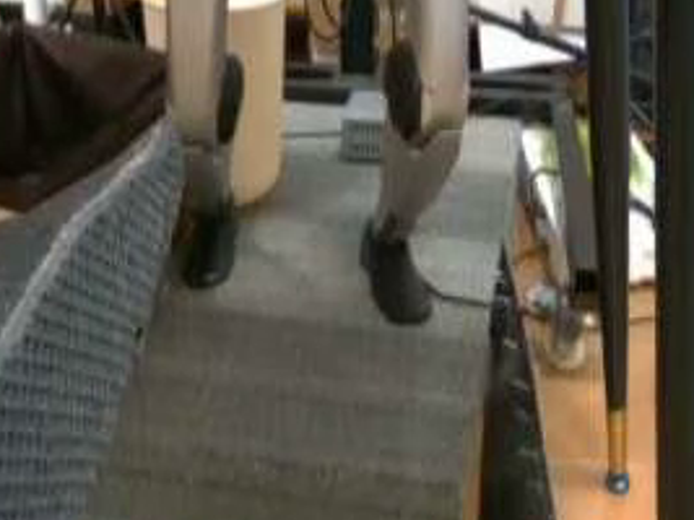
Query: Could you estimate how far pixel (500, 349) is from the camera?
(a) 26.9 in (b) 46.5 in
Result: b
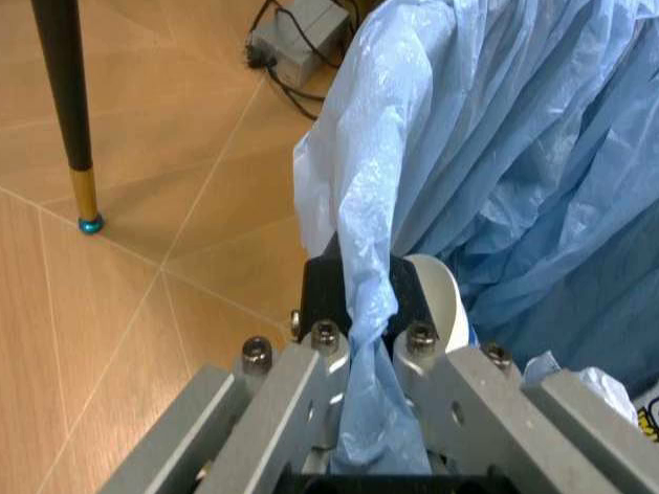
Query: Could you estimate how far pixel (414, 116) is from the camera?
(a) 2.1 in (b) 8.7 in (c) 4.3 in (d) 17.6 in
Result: c
